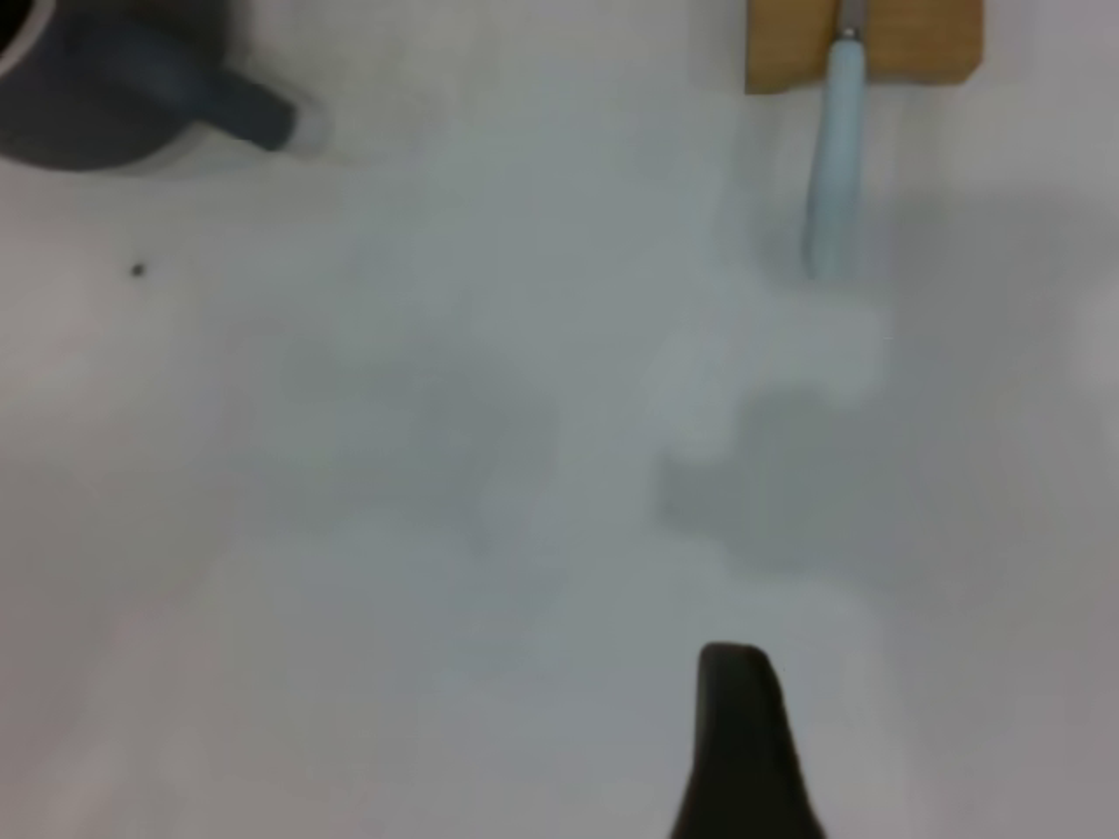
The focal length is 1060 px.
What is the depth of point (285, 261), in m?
0.360
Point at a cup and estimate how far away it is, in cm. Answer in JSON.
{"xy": [86, 105], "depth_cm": 29.1}
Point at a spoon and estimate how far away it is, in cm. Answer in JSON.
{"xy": [836, 156], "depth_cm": 30.0}
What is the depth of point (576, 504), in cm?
35.3
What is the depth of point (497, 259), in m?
0.349
